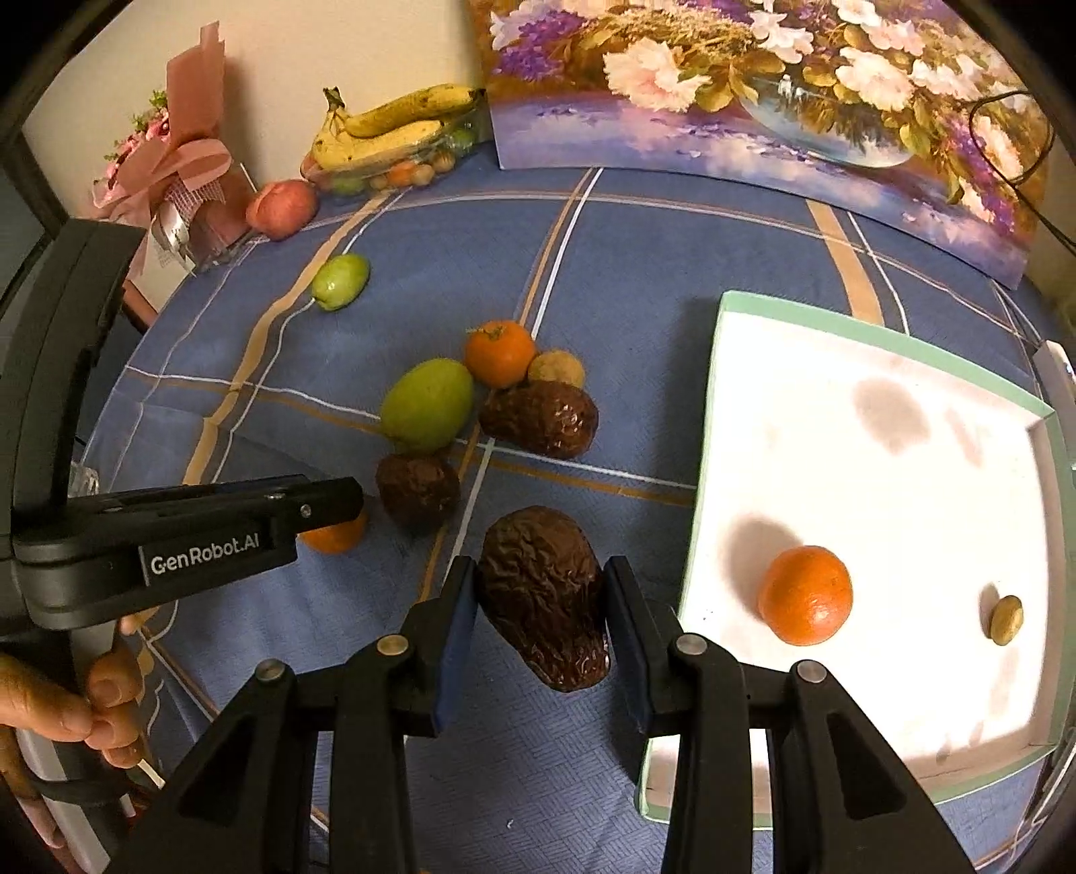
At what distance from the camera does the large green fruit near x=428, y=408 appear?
The depth is 17.9 centimetres.
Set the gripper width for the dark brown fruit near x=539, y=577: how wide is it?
Something like 3.3 centimetres.
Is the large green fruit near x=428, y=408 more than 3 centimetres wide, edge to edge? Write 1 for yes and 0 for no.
1
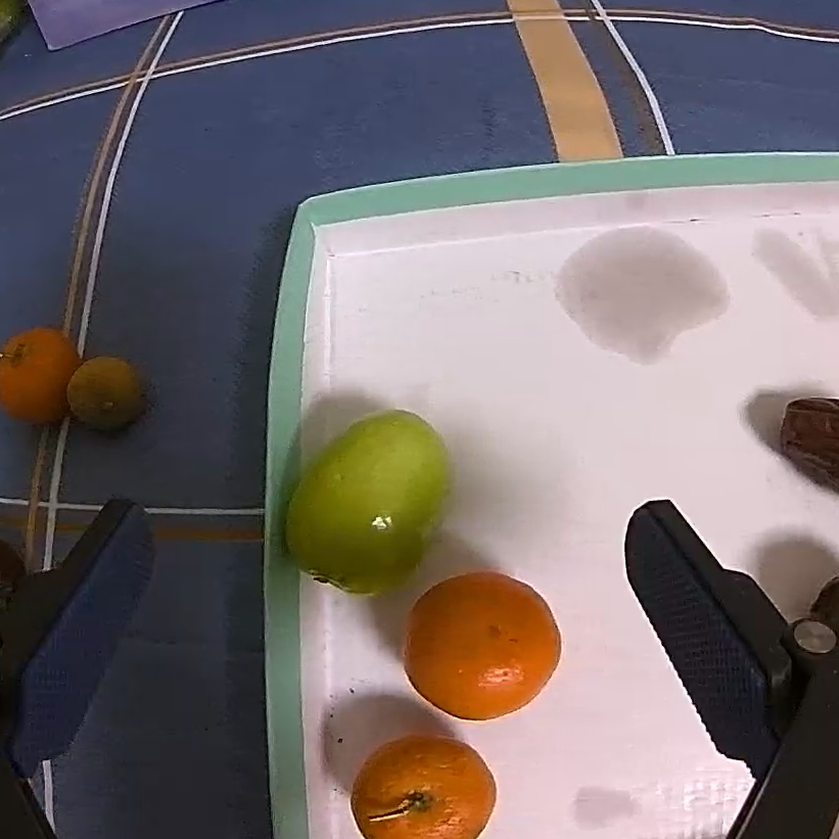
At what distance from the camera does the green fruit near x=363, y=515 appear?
The depth is 14.7 centimetres.
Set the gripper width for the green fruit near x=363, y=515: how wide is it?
Something like 3.5 centimetres.
